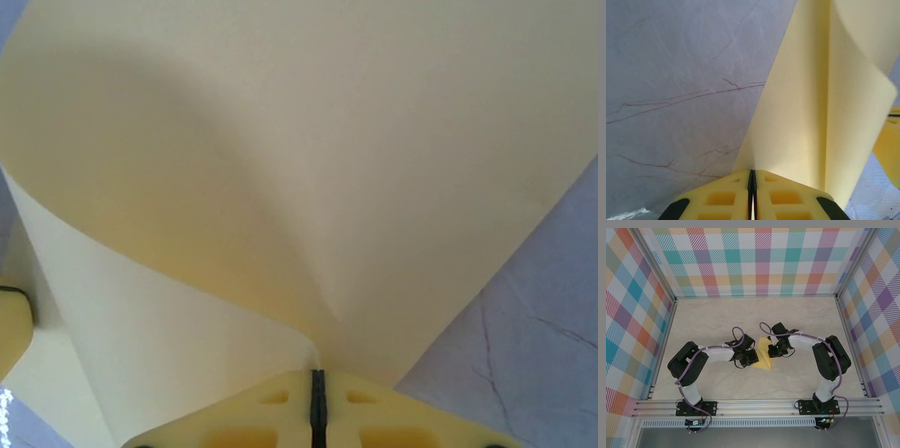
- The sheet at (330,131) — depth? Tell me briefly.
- Close to 8.5 centimetres.
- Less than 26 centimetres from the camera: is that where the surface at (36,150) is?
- yes
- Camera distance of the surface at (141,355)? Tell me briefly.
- Roughly 11.9 centimetres.
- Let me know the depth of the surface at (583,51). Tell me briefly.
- The depth is 6.8 centimetres.
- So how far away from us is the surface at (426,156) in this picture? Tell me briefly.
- Roughly 8.0 centimetres.
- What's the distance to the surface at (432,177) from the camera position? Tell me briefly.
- Approximately 8.1 centimetres.
